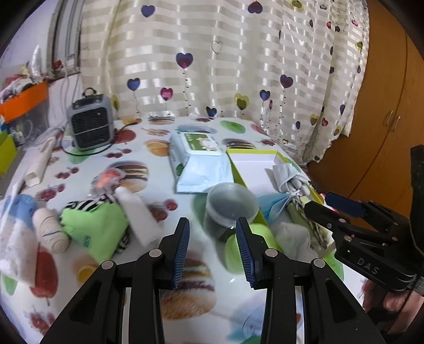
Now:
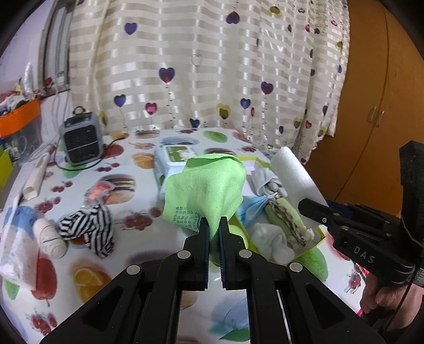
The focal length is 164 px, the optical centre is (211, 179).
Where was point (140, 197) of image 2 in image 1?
[153, 187]
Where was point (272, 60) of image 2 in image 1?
[293, 54]
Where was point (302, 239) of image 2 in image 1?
[325, 242]
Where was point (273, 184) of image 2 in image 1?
[297, 180]
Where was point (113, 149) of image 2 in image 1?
[124, 134]
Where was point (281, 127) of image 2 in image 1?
[298, 122]
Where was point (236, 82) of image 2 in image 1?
[256, 72]
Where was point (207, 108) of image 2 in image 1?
[225, 97]
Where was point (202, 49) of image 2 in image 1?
[223, 36]
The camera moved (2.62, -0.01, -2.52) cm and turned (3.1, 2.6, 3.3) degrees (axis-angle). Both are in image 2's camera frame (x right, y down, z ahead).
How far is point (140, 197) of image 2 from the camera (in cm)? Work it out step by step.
In image 1: (153, 187)
Lens distortion: too large to triangulate
Depth by eye: about 30.3 cm
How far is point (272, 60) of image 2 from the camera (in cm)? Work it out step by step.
In image 1: (293, 54)
Lens distortion: too large to triangulate
Depth by eye: about 56.2 cm
